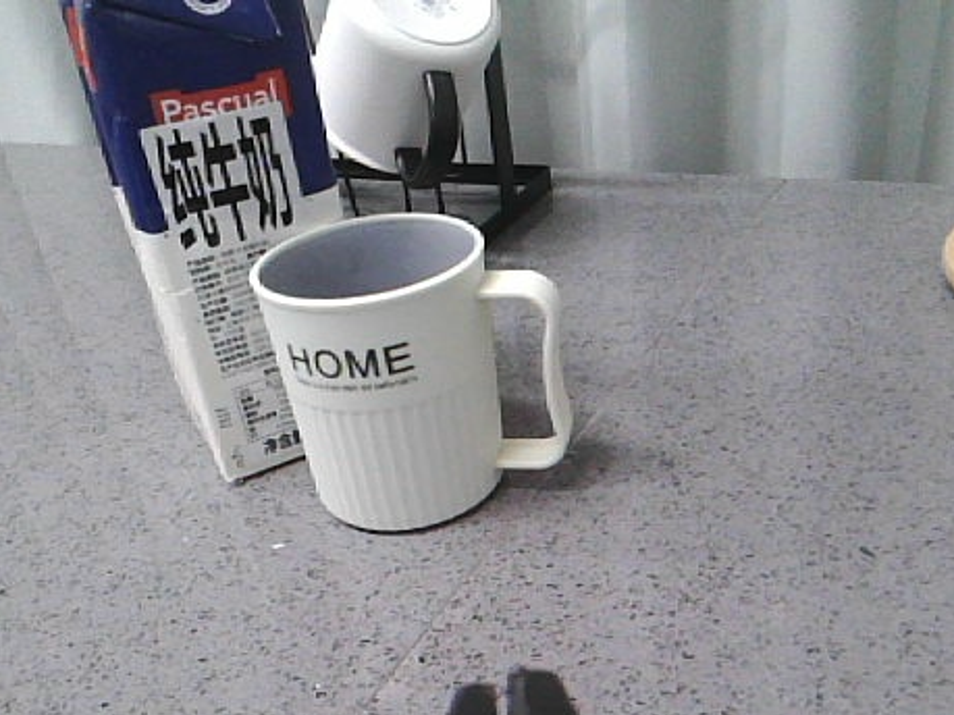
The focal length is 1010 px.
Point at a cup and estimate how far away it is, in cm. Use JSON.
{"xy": [375, 302], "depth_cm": 32.1}
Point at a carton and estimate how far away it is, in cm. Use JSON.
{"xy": [198, 84], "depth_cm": 34.4}
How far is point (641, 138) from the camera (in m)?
0.696
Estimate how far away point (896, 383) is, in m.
0.420
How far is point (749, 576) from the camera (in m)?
0.333
